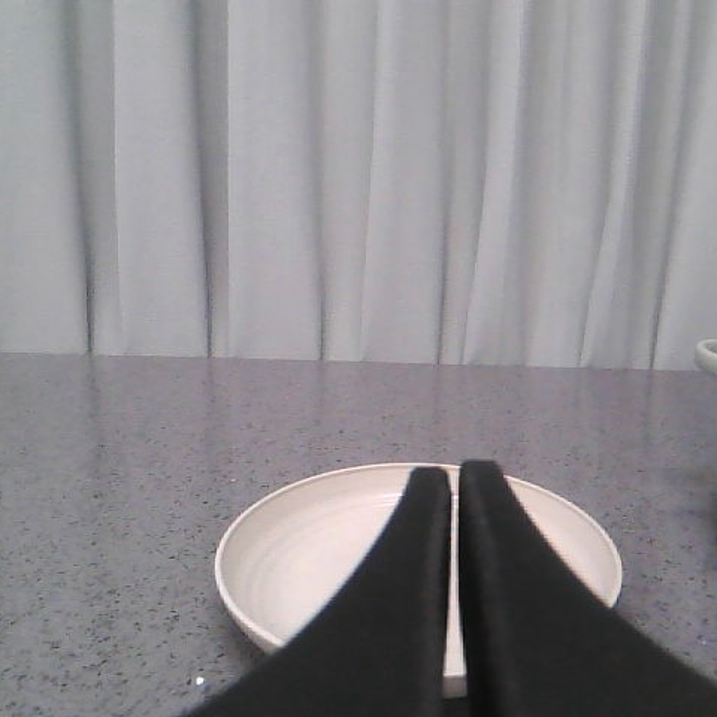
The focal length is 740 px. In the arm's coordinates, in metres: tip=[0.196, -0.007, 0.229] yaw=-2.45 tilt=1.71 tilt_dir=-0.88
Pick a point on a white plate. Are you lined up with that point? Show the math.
White plate: pixel (335, 522)
Where the gripper would land if it went straight down: below the image
Gap right in the image ≈ -0.054 m
Gap up in the image ≈ 0.275 m
Image right, in the arm's axes = (cos(yaw), sin(yaw)) = (cos(-2.45), sin(-2.45)) = (-0.770, -0.638)
Image up, in the arm's axes = (-sin(yaw), cos(yaw)) = (0.638, -0.770)
Move = gap right × image right + gap up × image up = -0.054 × (-0.770, -0.638) + 0.275 × (0.638, -0.770) = (0.217, -0.177) m
New position = tip + move = (0.196, -0.007) + (0.217, -0.177) = (0.413, -0.184) m
Distance to move = √(0.217² + (-0.177)²) = 0.280 m
Lined up (within 0.02 m)? 0.280 ≥ 0.02, so no
